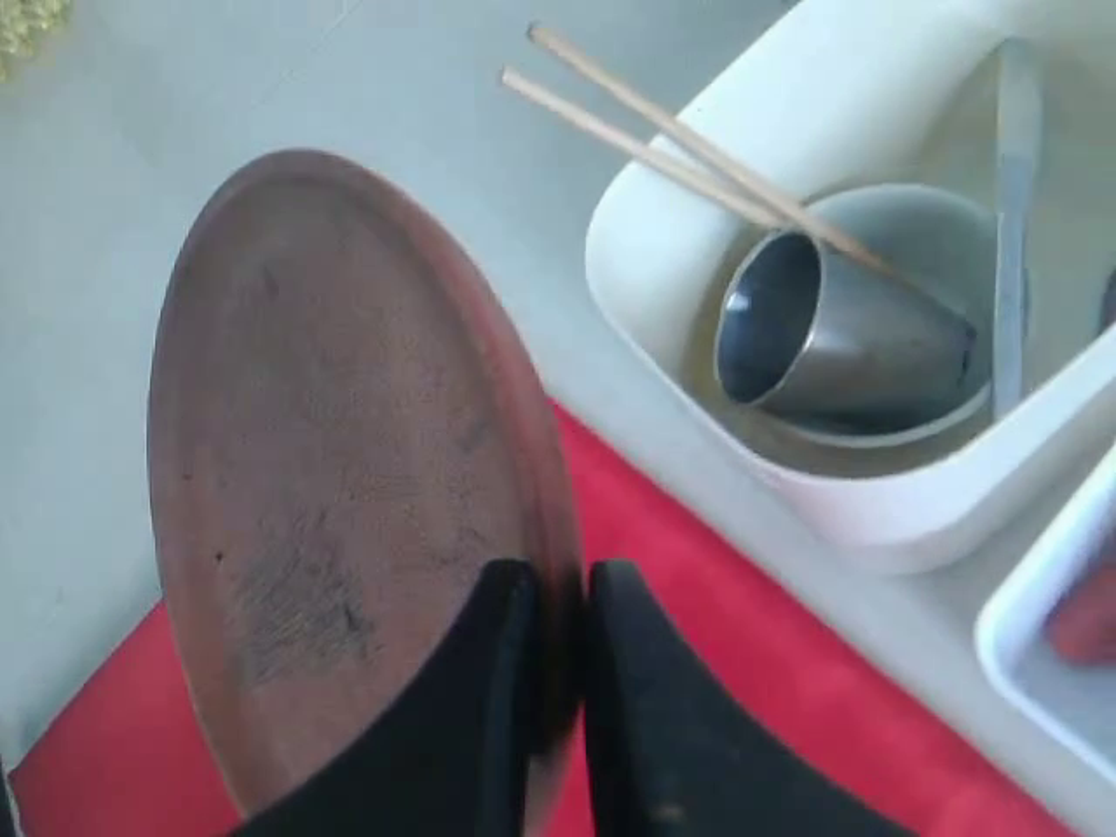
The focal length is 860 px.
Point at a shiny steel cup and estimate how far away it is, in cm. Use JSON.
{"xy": [823, 339], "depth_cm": 33.4}
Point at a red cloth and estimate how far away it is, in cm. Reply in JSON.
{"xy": [122, 768], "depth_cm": 48.4}
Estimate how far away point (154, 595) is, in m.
0.559
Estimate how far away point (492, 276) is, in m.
0.559
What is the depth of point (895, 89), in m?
0.401
